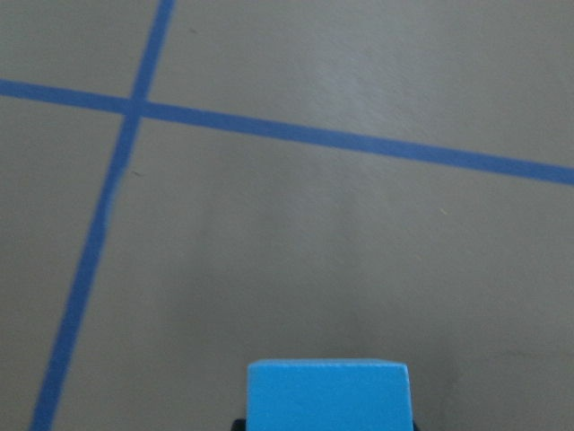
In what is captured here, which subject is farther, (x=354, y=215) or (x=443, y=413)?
(x=354, y=215)

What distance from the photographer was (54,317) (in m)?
0.199

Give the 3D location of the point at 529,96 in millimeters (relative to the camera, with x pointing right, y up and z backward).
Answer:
(141, 68, -241)

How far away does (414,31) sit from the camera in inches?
10.03

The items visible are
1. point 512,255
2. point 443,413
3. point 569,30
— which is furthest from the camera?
point 569,30

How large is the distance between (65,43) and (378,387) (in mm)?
257

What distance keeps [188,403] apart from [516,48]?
0.270 meters

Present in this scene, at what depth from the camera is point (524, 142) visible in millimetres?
231

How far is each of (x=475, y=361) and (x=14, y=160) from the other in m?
0.259

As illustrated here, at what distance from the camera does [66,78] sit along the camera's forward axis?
24.2cm

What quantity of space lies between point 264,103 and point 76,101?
10.8 cm

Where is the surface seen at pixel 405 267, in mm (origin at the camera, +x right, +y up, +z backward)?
(60, -27, -208)

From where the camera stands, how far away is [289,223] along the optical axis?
0.215 meters

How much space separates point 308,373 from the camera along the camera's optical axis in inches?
4.85

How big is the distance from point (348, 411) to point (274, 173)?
13.3 cm

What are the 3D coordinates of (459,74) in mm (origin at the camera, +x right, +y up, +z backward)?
(102, 83, -245)

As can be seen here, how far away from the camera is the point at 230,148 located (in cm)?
22.8

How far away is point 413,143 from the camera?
0.230 metres

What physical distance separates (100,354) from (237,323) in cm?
6.5

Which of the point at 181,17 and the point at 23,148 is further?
the point at 181,17

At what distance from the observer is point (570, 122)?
23.5cm

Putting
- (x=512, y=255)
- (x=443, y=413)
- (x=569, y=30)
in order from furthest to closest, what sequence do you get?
(x=569, y=30) → (x=512, y=255) → (x=443, y=413)

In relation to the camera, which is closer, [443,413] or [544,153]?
[443,413]
